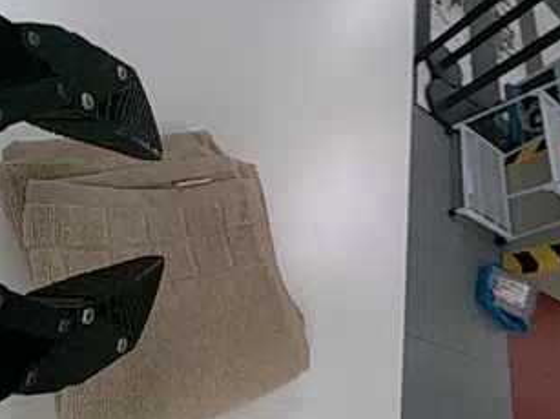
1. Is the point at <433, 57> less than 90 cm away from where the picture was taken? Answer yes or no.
no
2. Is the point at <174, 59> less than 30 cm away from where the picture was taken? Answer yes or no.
no
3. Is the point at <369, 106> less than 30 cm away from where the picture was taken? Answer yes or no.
no
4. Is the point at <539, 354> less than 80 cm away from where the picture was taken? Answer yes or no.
no
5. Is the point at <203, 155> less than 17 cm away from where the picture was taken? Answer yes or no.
no
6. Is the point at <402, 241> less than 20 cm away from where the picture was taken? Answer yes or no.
no
